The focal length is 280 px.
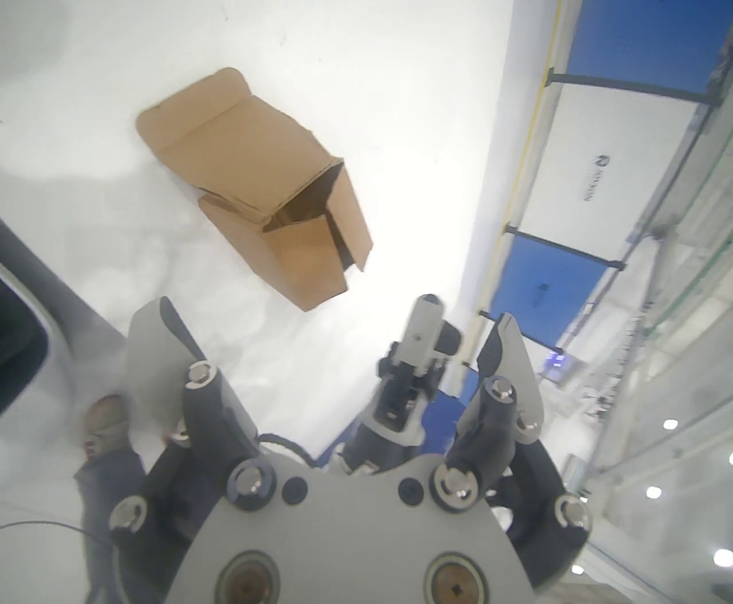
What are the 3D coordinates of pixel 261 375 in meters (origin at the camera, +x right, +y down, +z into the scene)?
(-0.115, 0.089, 0.332)

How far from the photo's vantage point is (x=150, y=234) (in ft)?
0.600

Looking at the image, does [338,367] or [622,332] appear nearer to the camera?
[338,367]

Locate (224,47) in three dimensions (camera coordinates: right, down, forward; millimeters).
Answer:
(-83, -162, 163)

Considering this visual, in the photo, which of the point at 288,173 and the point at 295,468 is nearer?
the point at 295,468

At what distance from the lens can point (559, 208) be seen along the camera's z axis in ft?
8.718

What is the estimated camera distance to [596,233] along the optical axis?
2.517m

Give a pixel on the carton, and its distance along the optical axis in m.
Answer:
(269, 211), 0.149 m

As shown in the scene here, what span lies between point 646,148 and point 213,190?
124.23 inches

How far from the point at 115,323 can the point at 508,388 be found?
0.246 m

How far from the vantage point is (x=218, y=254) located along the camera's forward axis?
22.5 centimetres

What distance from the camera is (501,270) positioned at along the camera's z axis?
3.528 m

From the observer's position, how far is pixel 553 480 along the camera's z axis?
7.3 centimetres

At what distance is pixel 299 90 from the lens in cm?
21.0

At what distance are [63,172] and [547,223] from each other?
352.5cm

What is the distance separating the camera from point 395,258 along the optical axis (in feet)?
1.444

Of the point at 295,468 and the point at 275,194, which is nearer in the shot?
the point at 295,468

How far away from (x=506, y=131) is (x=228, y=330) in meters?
2.625
